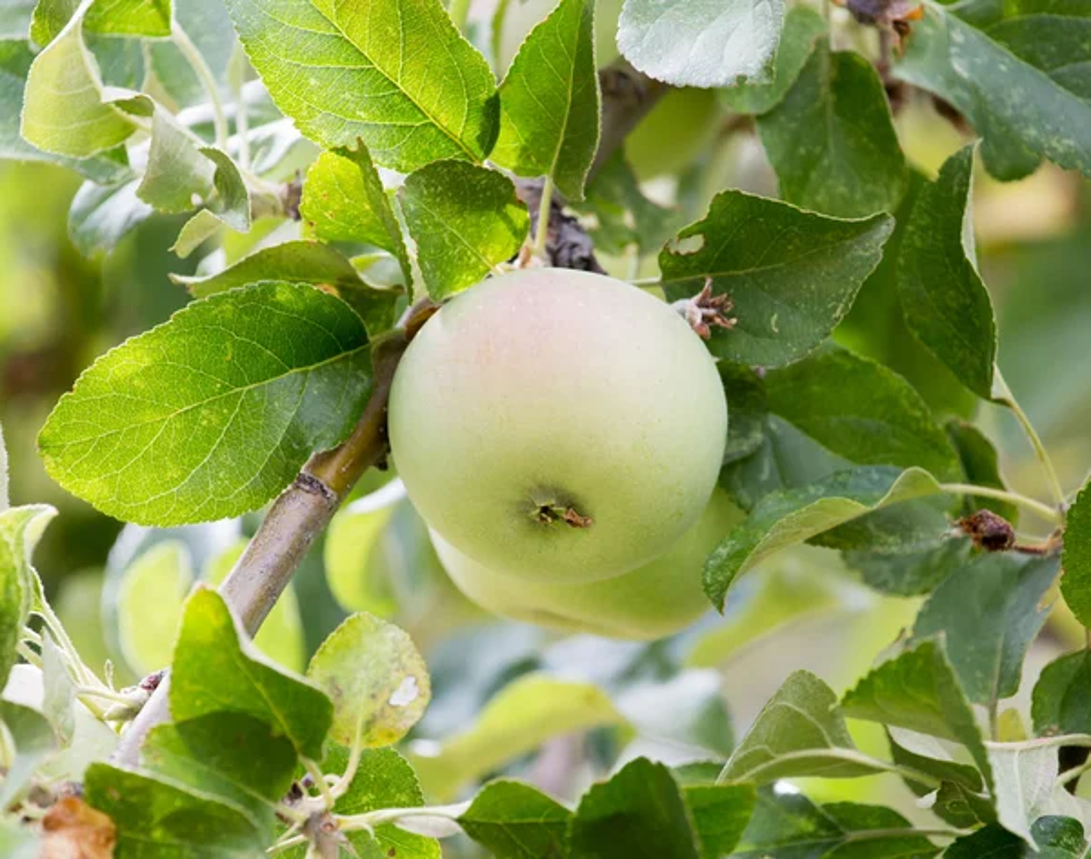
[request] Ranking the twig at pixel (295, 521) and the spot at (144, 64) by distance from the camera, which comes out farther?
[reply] spot at (144, 64)
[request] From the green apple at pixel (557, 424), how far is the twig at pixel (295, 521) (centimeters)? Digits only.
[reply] 6.3
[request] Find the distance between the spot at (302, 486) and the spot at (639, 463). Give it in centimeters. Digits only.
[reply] 7.6
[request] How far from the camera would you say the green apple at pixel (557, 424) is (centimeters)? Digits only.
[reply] 45.8
